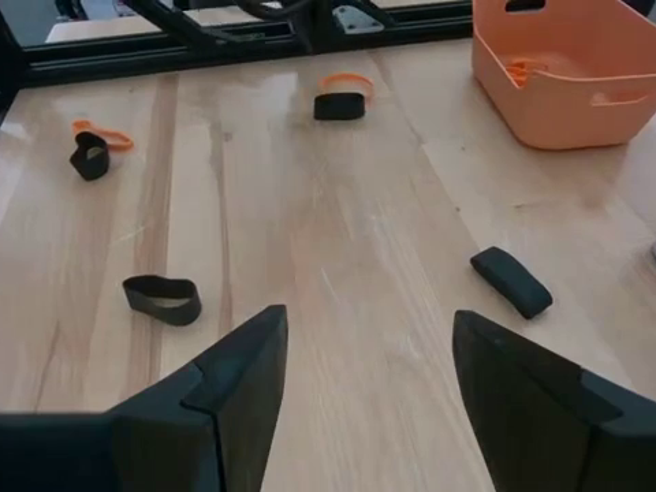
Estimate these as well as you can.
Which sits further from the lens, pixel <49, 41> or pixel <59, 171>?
pixel <49, 41>
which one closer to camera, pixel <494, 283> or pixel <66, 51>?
pixel <494, 283>
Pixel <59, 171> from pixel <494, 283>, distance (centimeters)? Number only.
39.2
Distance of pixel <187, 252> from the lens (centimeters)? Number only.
34.3
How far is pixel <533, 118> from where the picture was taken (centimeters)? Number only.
38.9
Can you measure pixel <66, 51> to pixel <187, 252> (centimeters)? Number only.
37.3
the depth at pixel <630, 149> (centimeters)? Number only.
41.1
